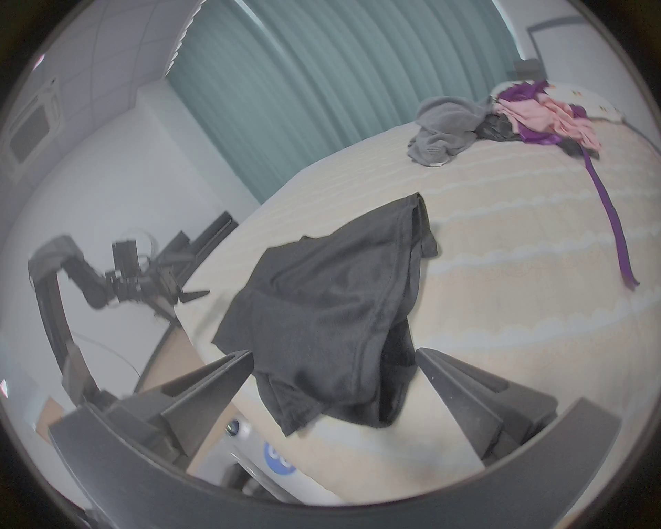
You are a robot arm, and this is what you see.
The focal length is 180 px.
<question>What's the distance from my viewpoint to pixel (219, 202)?</question>
<answer>roughly 213.4 cm</answer>
<question>Is pixel (410, 210) more than 12 cm from where the picture was taken?</question>
<answer>yes</answer>
<question>depth from camera for pixel (463, 135)</question>
<answer>roughly 28.3 cm</answer>
<question>More than 40 cm between the camera and pixel (360, 154)?</question>
<answer>yes</answer>
<question>From the camera's point of view, is pixel (442, 250) or pixel (278, 186) farther away?</question>
<answer>pixel (278, 186)</answer>
<question>What distance is pixel (450, 305) from the camera at?</question>
<answer>roughly 12.7 cm</answer>
